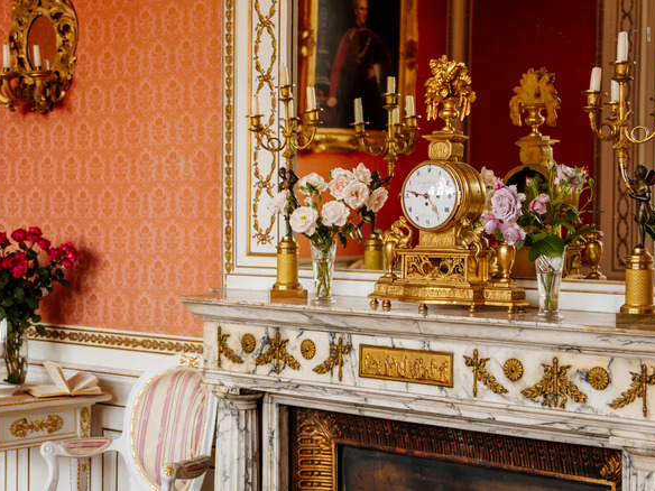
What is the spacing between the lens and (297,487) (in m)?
3.80

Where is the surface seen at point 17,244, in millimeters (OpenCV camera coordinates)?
(-1582, -3, 5334)

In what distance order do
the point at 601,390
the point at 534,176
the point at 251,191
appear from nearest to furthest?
the point at 601,390, the point at 534,176, the point at 251,191

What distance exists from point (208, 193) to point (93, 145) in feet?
2.68

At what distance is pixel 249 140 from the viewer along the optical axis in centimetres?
430

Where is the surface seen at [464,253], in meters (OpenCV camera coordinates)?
(0.43, 0.03, 3.20)

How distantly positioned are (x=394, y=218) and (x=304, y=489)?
105cm

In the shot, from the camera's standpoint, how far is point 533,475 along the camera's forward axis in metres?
3.17

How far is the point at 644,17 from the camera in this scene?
3147mm

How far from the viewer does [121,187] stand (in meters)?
4.87

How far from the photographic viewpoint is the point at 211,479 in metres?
4.55

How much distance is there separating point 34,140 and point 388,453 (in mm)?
2735

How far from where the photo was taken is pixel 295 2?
165 inches

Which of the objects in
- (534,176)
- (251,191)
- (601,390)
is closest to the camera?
(601,390)

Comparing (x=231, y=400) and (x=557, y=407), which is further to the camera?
(x=231, y=400)

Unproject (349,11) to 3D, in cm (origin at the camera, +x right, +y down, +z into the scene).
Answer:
(9, -93, 409)

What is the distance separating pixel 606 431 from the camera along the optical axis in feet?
9.17

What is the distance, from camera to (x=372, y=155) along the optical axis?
3.90 meters

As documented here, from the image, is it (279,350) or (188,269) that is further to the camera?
(188,269)

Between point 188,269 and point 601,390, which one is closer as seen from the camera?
point 601,390

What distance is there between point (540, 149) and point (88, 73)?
252cm

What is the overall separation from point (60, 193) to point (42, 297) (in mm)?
527

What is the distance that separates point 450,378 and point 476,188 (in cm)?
61
